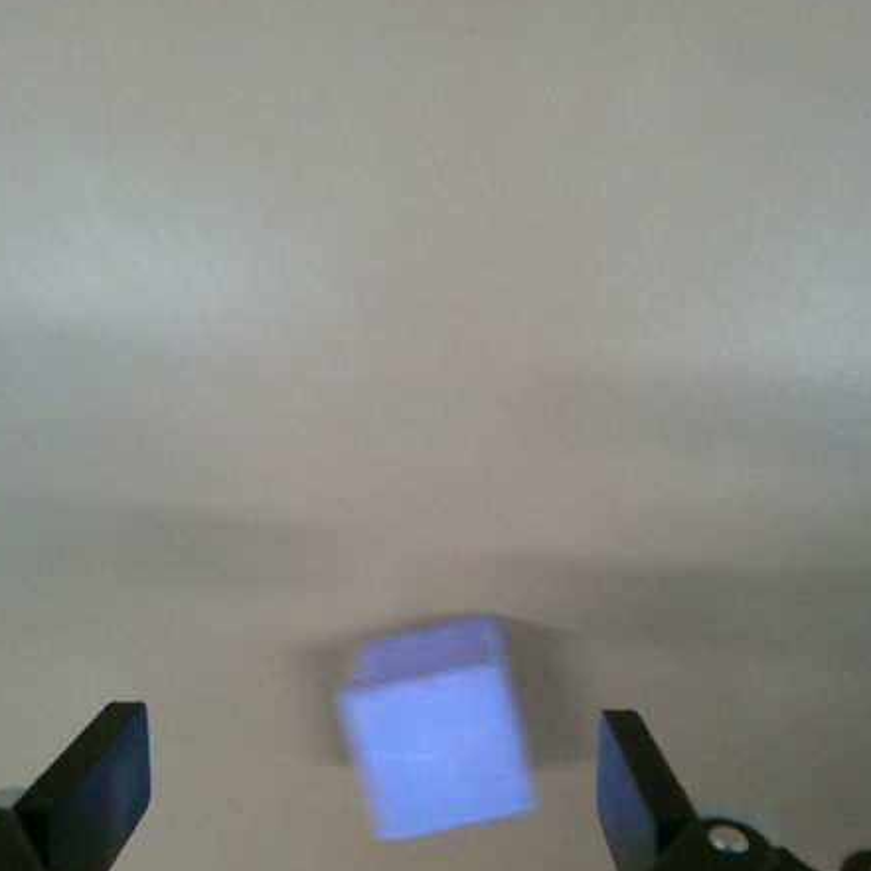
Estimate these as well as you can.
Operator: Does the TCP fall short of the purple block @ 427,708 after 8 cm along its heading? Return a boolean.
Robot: True
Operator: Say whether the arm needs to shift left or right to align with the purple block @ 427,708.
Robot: Right.
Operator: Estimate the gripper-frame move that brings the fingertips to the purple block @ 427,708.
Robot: 1.2 cm right / 4.5 cm down / 12.6 cm forward.
